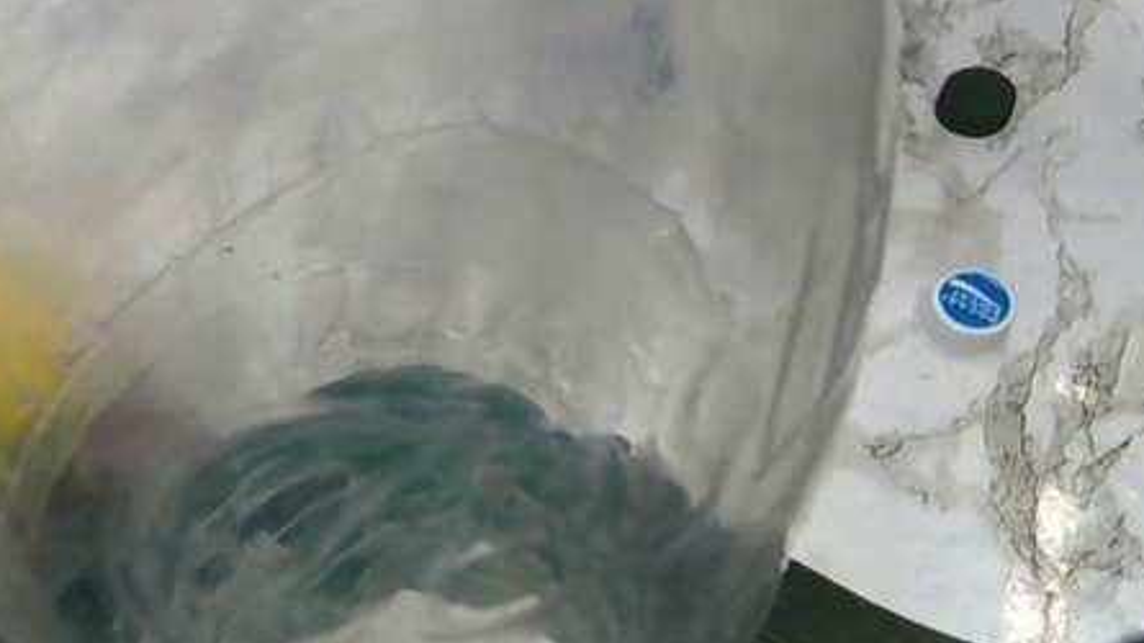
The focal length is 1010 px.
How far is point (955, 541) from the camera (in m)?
0.342
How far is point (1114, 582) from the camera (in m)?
0.327
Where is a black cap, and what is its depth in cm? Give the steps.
Pixel: (975, 101)
Endpoints: (943, 93), (1012, 112)
Size in the image = √((1012 - 943)² + (112 - 93)²) = 72 px
Actual size ≈ 2.8 cm
Distance from the camera = focal length × actual size / size in the image = 1010 × 2.8 / 72 = 39.3 cm
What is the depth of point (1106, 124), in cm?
41.4
